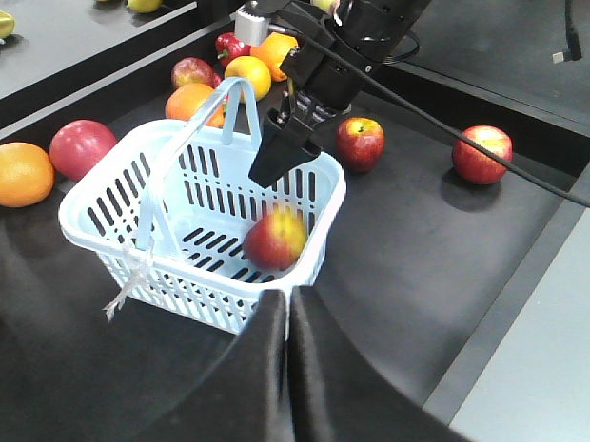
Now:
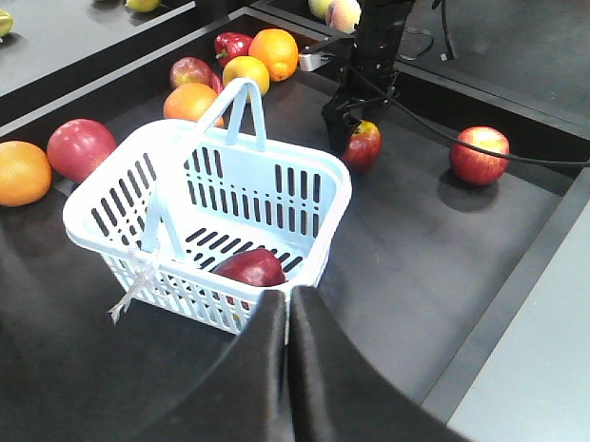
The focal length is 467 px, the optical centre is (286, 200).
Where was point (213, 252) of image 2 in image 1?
[210, 251]
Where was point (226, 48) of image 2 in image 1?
[228, 49]
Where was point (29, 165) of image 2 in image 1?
[31, 166]
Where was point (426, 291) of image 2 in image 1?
[428, 291]
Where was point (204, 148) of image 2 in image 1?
[199, 148]
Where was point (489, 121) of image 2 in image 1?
[492, 120]
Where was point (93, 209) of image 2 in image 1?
[89, 208]
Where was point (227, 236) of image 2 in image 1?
[224, 235]
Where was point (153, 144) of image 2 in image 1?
[149, 144]
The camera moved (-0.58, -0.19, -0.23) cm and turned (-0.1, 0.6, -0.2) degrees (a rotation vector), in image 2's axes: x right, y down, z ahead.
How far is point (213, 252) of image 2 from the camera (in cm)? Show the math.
In image 1: (210, 251)
Lens distortion: small
With the camera's turn undone = (210, 251) rotated by (0.1, -0.6, 0.2) degrees = (205, 250)
Parallax in x = 205 - 213 = -8 px, too small to triangulate
Depth ~ 61.8 cm
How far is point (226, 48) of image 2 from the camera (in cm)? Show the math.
In image 1: (228, 49)
Lens distortion: small
With the camera's turn undone = (228, 49) rotated by (0.1, -0.6, 0.2) degrees = (224, 48)
Parallax in x = 224 - 226 = -2 px, too small to triangulate
Depth ~ 88.4 cm
